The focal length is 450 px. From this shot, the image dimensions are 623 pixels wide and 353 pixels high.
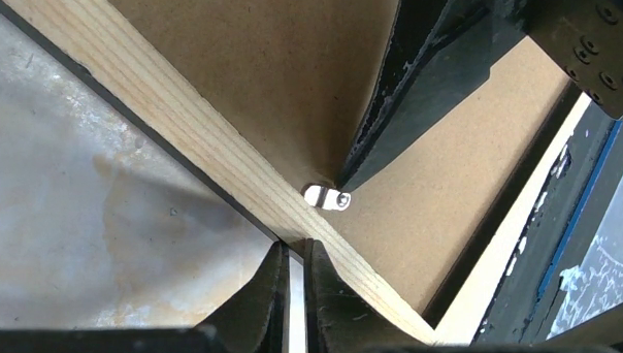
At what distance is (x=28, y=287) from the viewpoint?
0.114 meters

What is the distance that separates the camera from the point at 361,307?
0.091m

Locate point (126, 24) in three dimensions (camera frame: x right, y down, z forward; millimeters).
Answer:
(-40, -33, 97)

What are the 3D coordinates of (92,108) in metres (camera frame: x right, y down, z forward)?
(-0.057, -0.018, 0.114)

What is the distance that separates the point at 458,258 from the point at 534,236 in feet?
0.375

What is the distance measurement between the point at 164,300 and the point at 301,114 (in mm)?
75

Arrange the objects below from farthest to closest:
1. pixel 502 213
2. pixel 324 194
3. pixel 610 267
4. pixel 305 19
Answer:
pixel 610 267 > pixel 502 213 > pixel 324 194 > pixel 305 19

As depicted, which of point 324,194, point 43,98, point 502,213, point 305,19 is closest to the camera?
point 43,98

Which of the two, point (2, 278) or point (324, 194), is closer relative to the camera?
point (2, 278)

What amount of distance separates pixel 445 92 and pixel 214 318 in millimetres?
97

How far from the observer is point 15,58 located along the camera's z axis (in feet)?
0.332

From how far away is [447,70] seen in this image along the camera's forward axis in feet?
0.414

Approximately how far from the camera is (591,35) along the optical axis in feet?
0.384

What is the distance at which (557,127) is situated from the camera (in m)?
0.257

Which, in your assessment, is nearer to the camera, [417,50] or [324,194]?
[417,50]

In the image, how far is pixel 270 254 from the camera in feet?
0.423

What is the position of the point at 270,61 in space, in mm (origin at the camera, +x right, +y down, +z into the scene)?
(-12, -34, 133)

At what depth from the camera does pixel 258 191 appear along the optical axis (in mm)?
130

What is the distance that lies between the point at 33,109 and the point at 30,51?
1.4 centimetres

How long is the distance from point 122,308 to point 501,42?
0.463 feet

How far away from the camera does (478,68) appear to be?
0.141 metres

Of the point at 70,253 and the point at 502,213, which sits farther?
the point at 502,213

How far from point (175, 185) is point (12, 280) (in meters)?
0.050
